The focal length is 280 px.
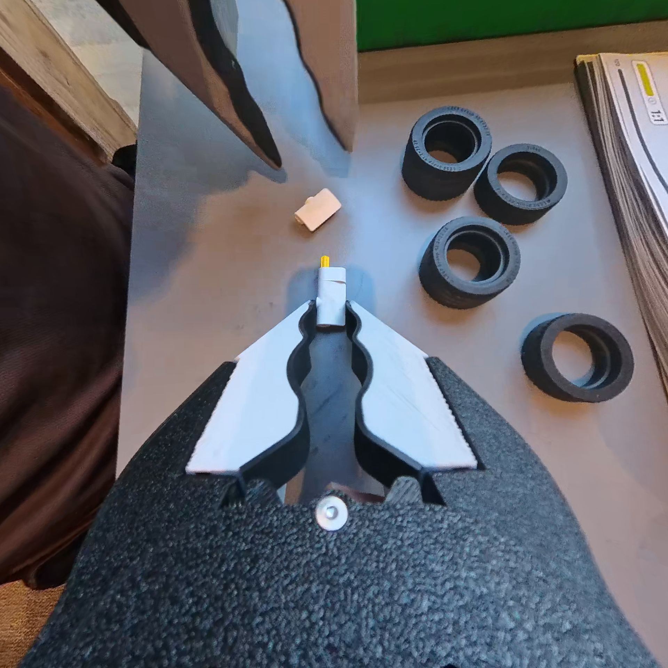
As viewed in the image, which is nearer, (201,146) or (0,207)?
(0,207)

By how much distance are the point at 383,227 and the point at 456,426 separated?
12.8cm

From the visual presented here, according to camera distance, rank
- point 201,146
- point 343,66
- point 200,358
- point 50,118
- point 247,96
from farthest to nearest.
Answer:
point 50,118 → point 201,146 → point 200,358 → point 247,96 → point 343,66

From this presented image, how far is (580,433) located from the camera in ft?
0.46

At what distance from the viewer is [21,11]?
1.505 ft

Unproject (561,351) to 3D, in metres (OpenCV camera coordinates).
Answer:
(0.120, 0.009, 0.148)

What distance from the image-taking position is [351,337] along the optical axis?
132 mm

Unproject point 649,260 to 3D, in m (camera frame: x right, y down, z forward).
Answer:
(0.162, -0.038, 0.144)

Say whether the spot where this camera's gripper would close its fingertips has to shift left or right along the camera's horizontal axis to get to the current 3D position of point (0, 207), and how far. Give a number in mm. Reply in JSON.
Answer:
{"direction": "left", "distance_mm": 160}

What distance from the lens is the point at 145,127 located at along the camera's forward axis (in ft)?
0.61

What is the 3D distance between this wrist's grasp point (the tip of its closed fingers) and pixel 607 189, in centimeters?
17.5

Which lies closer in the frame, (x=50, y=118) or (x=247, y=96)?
(x=247, y=96)

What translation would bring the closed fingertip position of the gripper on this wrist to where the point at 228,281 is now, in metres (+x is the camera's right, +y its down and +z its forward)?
(-0.061, -0.017, 0.010)

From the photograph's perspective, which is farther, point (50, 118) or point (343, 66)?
point (50, 118)

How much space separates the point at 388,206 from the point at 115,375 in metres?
0.19

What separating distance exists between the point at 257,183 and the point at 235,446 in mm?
164

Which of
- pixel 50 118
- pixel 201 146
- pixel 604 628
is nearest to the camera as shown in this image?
pixel 604 628

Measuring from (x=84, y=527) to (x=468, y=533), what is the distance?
26.5cm

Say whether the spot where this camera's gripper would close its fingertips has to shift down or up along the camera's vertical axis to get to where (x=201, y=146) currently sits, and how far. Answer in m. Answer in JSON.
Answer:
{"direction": "up", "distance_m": 0.107}

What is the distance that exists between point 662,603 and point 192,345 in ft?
0.83

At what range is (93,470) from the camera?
0.17 m

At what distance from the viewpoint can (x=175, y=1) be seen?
0.307 feet

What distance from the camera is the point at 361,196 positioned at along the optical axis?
17.1 cm

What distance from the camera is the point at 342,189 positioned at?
0.17 meters

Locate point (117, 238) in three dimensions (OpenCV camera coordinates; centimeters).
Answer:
(-14.4, -6.4, 18.7)

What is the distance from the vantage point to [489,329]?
0.15 metres

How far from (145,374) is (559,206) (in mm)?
255
